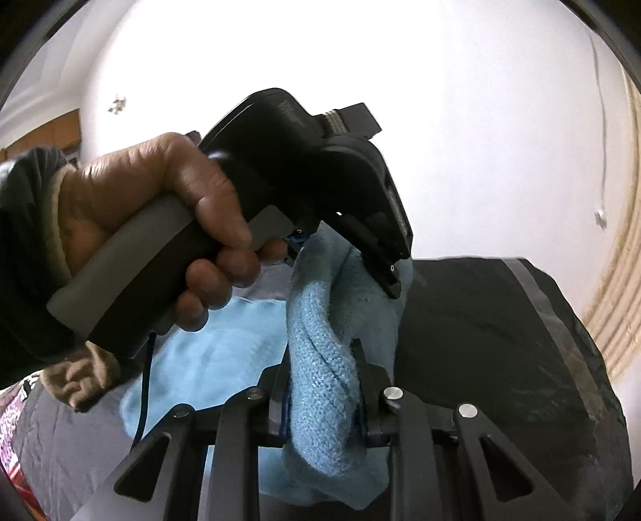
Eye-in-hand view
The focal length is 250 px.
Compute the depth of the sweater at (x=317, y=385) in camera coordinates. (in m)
0.079 metres
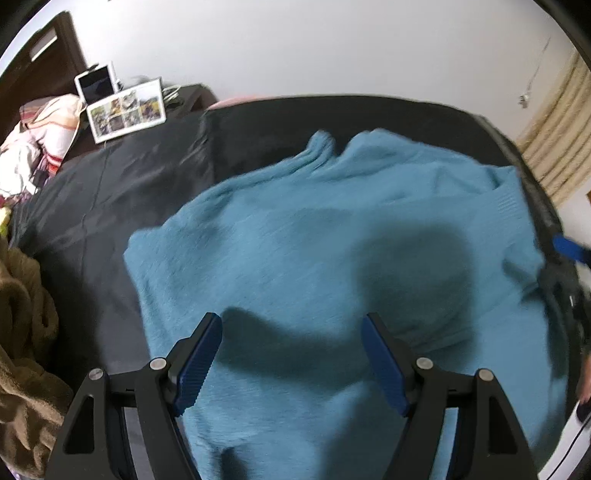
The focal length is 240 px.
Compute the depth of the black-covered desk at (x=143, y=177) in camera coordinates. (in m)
0.224 metres
